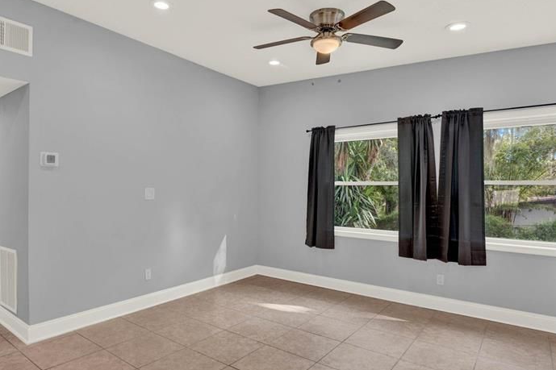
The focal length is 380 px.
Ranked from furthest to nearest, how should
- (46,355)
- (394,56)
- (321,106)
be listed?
1. (321,106)
2. (394,56)
3. (46,355)

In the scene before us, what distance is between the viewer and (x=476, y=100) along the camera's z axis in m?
4.38

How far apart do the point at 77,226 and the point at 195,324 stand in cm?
151

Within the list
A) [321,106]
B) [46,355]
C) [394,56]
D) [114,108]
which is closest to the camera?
[46,355]

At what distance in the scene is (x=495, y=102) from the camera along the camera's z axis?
4295 mm

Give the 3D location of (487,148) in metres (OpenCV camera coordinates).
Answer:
(2.32, -0.40, 4.45)

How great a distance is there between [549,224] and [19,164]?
530 cm

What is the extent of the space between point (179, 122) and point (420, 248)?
3228mm

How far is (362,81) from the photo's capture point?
5.04m

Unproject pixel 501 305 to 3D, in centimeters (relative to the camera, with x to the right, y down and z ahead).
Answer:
(236, 129, 421)

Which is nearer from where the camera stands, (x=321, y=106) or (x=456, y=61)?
(x=456, y=61)

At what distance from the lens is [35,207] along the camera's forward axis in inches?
123

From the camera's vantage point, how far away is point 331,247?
5168 mm

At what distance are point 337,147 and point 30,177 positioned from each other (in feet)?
12.5

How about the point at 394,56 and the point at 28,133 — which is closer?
the point at 28,133

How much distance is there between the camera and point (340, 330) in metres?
3.71

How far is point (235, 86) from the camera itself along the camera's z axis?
5444mm

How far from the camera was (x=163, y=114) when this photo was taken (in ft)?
14.1

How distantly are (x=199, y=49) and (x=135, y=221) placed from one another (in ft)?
6.74

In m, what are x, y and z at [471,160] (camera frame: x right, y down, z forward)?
(2.09, -0.27, 4.31)

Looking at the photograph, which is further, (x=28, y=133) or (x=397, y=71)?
(x=397, y=71)

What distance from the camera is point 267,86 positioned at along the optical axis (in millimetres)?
5858

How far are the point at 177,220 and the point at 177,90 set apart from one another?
1.58 m
